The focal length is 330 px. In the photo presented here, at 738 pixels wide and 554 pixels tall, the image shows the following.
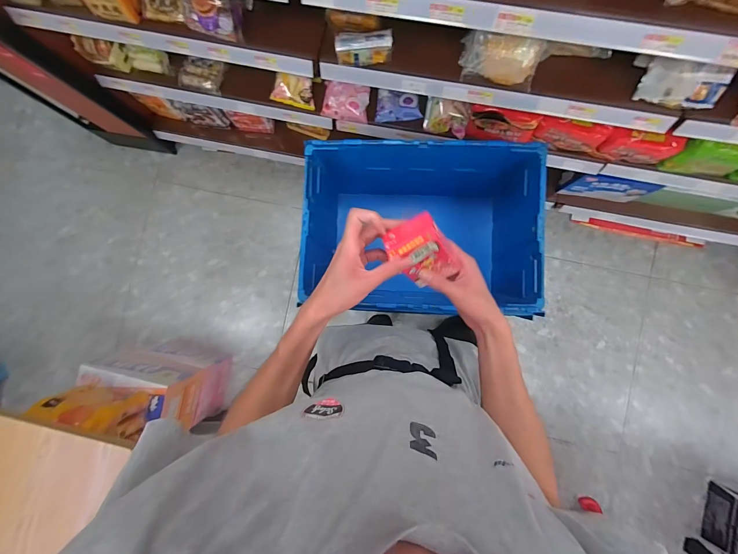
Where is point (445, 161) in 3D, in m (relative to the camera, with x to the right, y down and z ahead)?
(0.200, -0.304, 0.857)

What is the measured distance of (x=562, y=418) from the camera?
1363 millimetres

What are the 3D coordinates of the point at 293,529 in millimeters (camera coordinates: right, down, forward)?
(-48, 160, 207)

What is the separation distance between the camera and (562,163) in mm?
1028

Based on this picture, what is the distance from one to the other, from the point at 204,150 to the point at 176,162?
0.492 ft

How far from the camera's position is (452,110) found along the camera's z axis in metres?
1.011

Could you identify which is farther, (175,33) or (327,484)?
(175,33)

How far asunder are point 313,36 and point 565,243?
122.4cm

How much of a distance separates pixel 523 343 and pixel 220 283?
1.388 m

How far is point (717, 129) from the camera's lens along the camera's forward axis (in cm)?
74.7

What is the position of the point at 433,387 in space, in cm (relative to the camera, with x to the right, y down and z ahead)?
(8.7, 14.9, 43.8)

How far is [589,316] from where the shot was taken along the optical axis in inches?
54.93

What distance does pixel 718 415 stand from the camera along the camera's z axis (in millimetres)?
1319

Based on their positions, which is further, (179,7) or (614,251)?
(614,251)

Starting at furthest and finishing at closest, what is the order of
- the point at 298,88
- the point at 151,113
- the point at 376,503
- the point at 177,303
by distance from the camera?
the point at 177,303
the point at 151,113
the point at 298,88
the point at 376,503

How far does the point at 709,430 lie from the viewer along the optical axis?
4.323ft

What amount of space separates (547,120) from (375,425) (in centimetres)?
95.0

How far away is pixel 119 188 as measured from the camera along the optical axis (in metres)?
1.515

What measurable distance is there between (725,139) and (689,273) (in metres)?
0.785

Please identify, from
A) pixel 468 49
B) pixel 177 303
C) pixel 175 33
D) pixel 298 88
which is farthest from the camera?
pixel 177 303

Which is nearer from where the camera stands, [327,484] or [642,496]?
[327,484]

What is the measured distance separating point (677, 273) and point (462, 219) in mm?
1019

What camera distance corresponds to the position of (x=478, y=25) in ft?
1.980
